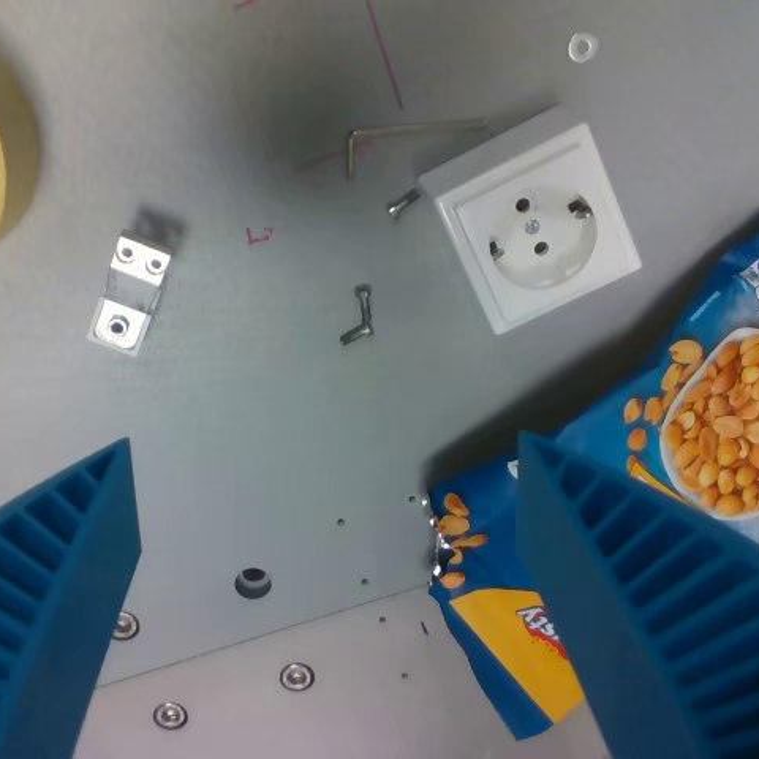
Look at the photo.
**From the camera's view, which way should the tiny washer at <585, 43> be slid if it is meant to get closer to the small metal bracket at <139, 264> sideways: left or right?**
left

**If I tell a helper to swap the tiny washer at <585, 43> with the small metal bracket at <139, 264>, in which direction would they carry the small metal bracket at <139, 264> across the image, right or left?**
right

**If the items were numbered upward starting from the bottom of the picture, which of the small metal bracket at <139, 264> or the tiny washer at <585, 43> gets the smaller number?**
the small metal bracket

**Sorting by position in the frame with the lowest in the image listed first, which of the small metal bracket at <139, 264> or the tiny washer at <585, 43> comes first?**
the small metal bracket

